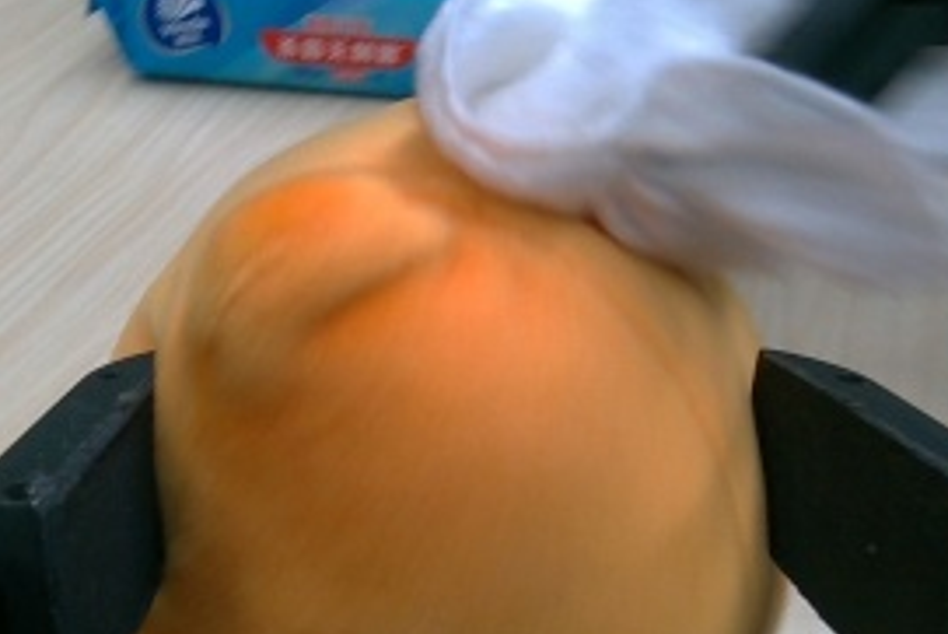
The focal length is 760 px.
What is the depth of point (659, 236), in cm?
7.5
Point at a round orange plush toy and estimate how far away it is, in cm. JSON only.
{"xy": [474, 586], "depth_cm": 7.5}
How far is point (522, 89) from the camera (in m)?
0.084
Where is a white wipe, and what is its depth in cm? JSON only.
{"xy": [603, 103], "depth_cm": 8.1}
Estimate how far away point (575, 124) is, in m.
0.082
